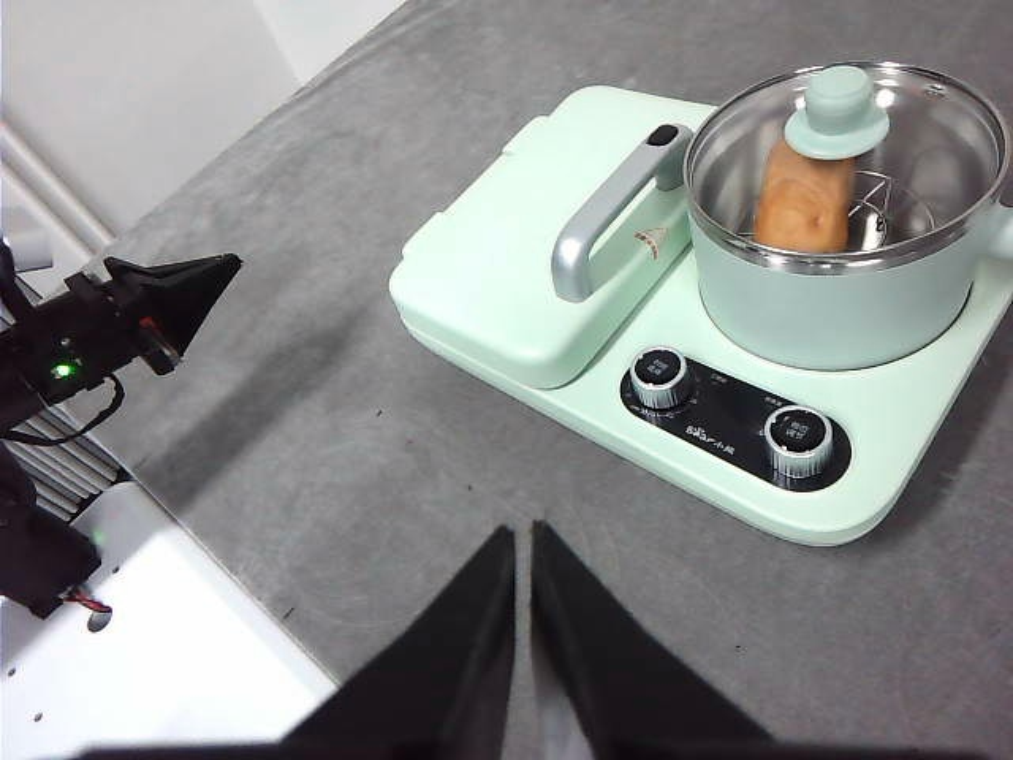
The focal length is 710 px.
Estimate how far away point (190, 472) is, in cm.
57.2
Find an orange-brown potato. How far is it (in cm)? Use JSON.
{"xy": [803, 205], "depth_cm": 37.6}
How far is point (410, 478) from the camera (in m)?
0.509
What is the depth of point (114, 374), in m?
0.673
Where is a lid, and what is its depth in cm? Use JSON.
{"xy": [472, 292], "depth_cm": 47.7}
